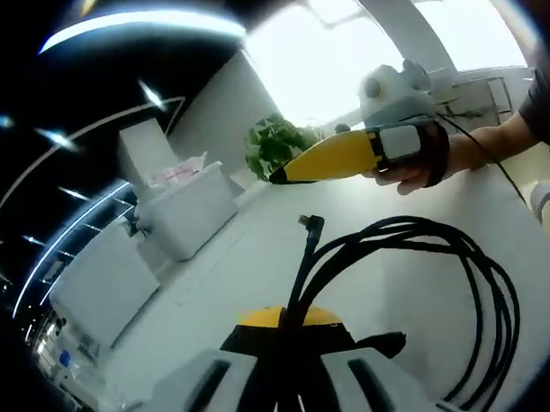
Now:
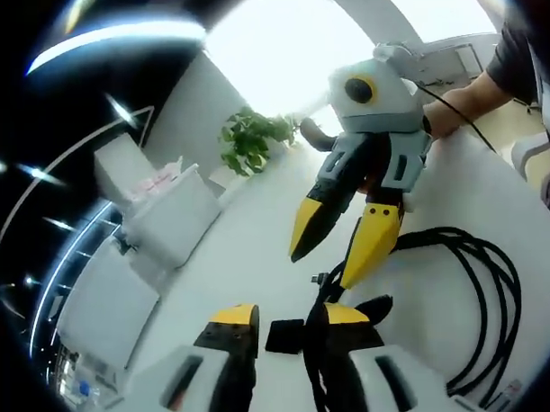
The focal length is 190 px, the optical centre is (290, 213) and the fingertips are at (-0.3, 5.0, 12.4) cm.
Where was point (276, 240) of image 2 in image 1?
[290, 251]
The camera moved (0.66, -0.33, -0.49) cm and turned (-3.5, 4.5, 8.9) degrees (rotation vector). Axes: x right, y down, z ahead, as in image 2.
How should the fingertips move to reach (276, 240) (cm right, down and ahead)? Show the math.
Same point in image 1: (290, 251)
Lens distortion: small
With the camera's turn undone = (290, 251) rotated by (3.5, -4.5, -8.9) degrees = (280, 240)
Parallax in x = 280 − 276 = 4 px, too small to triangulate
Depth by eye ≈ 31.6 cm
Right of the camera = (x − centre x) × depth / focal length = (276 − 290) × 31.6 / 190 = -2.3 cm
Down from the camera = (y − centre y) × depth / focal length = (240 − 213) × 31.6 / 190 = 4.5 cm
From the fingertips = (right, down, depth) − fingertips = (-2.3, 4.5, 31.6) − (-0.3, 5.0, 12.4) = (-2.0, -0.5, 19.2) cm
Between the fingers? no
